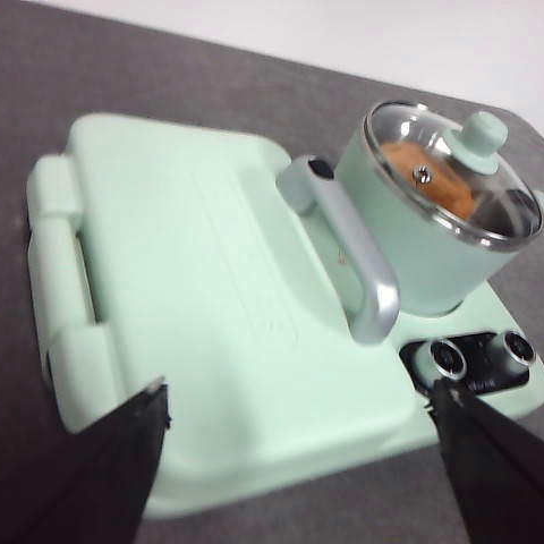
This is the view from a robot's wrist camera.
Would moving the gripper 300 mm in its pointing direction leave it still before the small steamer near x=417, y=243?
No
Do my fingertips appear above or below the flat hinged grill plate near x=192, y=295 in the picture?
In the picture, the fingertips are below the flat hinged grill plate near x=192, y=295.
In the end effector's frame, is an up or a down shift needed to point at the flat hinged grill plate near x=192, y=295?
It's down.
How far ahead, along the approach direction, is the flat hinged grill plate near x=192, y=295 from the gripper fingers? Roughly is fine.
It's 152 mm.
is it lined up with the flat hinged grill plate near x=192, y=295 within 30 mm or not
No
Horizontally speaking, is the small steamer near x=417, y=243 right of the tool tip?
Yes
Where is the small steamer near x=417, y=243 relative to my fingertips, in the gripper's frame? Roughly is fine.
It's 79 mm to the right, 33 mm down and 232 mm forward.
